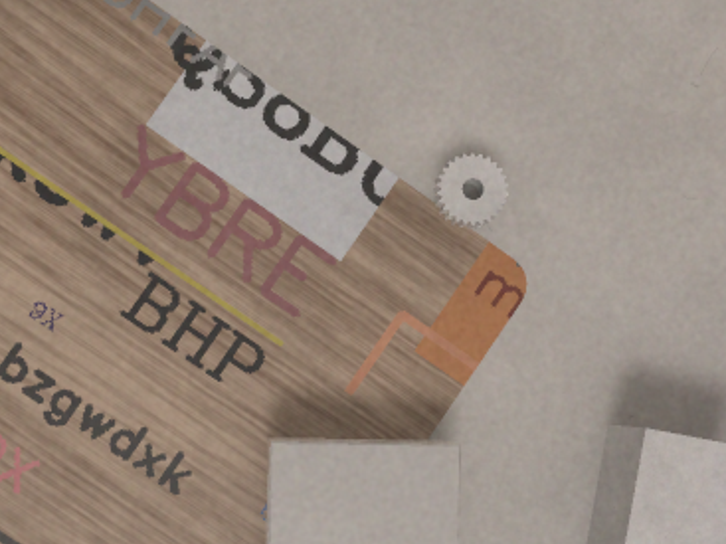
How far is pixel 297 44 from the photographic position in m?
0.59

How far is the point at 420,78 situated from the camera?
59.6 cm

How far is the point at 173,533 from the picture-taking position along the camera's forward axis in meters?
0.57

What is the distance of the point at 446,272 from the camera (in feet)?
1.93
